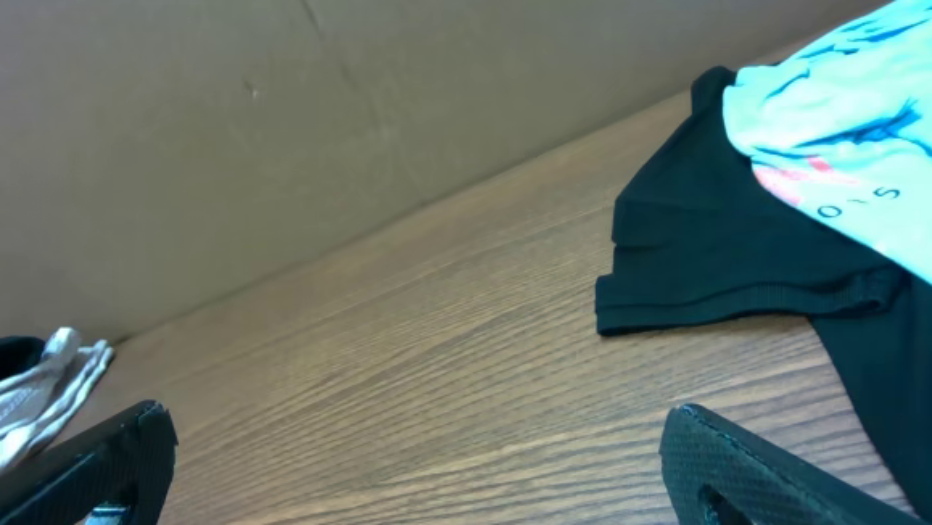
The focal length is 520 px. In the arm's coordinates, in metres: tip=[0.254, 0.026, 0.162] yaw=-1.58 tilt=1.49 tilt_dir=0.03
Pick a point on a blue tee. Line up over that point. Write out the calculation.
Blue tee: pixel (858, 97)
Where the gripper would land: below the picture
Offset right in the picture ≈ 0.256 m
Offset up in the picture ≈ 0.285 m
Picture right, in the arm's axes = (cos(yaw), sin(yaw)) = (cos(-1.58), sin(-1.58)) = (-0.009, -1.000)
Picture up, in the arm's axes = (-sin(yaw), cos(yaw)) = (1.000, -0.009)
Move = offset right · picture right + offset up · picture up = 0.256 · (-0.009, -1.000) + 0.285 · (1.000, -0.009) = (0.283, -0.259) m
New position = tip + move = (0.254, 0.026) + (0.283, -0.259) = (0.537, -0.233) m
Length of the move = √(0.283² + (-0.259)²) = 0.384 m
Lined up before the move (within 0.02 m)? 0.384 ≥ 0.02, so no
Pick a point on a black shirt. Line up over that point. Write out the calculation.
Black shirt: pixel (728, 242)
Where the gripper would land: below the picture
Offset right in the picture ≈ 0.134 m
Offset up in the picture ≈ 0.222 m
Picture right, in the arm's axes = (cos(yaw), sin(yaw)) = (cos(-1.58), sin(-1.58)) = (-0.009, -1.000)
Picture up, in the arm's axes = (-sin(yaw), cos(yaw)) = (1.000, -0.009)
Move = offset right · picture right + offset up · picture up = 0.134 · (-0.009, -1.000) + 0.222 · (1.000, -0.009) = (0.221, -0.136) m
New position = tip + move = (0.254, 0.026) + (0.221, -0.136) = (0.475, -0.110) m
Length of the move = √(0.221² + (-0.136)²) = 0.259 m
Lined up before the move (within 0.02 m)? 0.259 ≥ 0.02, so no
